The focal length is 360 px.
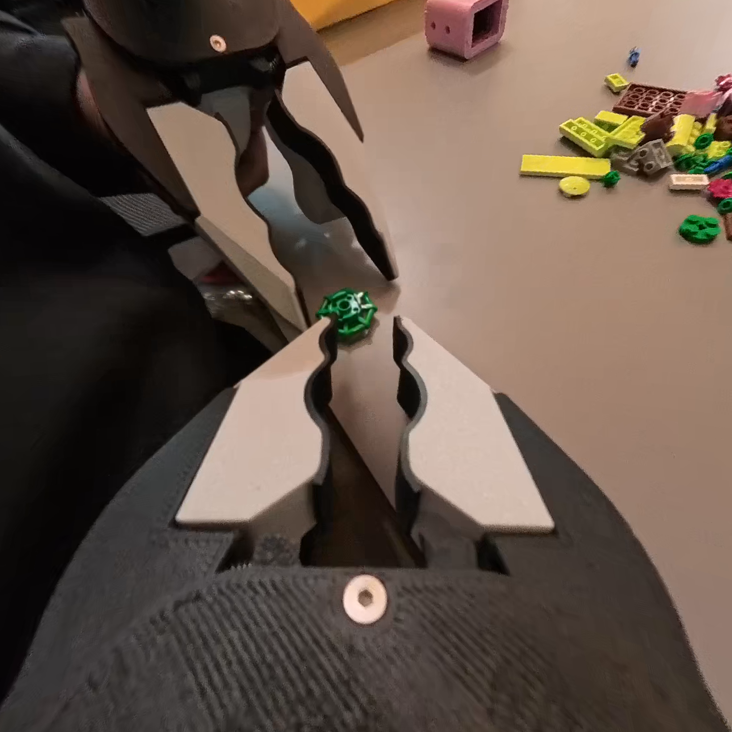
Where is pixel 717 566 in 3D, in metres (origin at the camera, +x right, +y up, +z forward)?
(0.112, -0.064, 0.118)

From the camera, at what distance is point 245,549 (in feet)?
0.213

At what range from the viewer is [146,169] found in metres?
0.128

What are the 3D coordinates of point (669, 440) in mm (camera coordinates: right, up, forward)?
(114, -27, 136)

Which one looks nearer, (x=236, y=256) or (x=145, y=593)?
(x=145, y=593)

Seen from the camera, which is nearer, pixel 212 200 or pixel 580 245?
pixel 212 200

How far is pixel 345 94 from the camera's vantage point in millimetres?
161

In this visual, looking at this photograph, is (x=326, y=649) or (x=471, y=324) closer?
(x=326, y=649)

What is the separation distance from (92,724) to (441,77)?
37.2cm

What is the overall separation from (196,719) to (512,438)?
2.70 inches

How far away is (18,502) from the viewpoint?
10.4 centimetres

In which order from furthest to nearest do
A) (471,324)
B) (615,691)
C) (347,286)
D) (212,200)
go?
1. (347,286)
2. (471,324)
3. (212,200)
4. (615,691)

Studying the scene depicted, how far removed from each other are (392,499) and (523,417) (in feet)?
0.232

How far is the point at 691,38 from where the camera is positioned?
0.256m

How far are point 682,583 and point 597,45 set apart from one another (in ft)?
1.192

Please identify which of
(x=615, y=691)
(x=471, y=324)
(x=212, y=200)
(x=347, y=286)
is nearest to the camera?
(x=615, y=691)

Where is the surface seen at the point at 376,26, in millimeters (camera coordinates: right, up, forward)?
(10, 334, 338)

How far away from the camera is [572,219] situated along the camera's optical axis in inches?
7.55

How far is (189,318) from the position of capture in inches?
6.97

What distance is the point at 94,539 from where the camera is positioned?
62 mm

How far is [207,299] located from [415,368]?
5.72 inches

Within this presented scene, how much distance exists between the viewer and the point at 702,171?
190 mm

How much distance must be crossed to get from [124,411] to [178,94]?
5.03 inches
